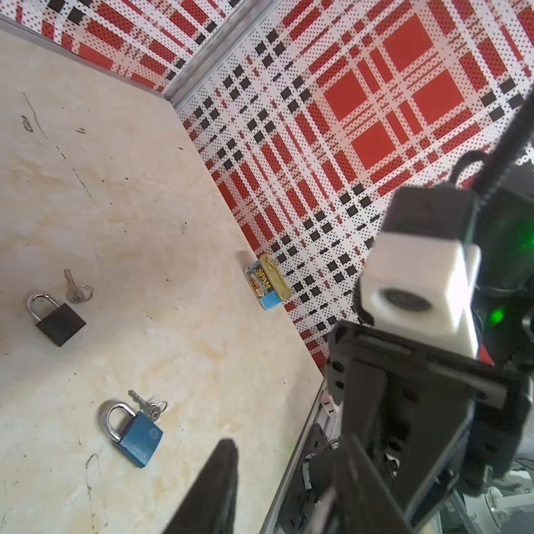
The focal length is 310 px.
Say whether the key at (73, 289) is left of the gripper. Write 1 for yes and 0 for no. 1
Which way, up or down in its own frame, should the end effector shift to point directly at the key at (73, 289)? down
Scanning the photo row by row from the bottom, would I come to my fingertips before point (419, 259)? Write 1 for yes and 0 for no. 1
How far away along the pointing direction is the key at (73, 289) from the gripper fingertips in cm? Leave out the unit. 23.7
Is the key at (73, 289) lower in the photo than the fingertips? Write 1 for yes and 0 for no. 0
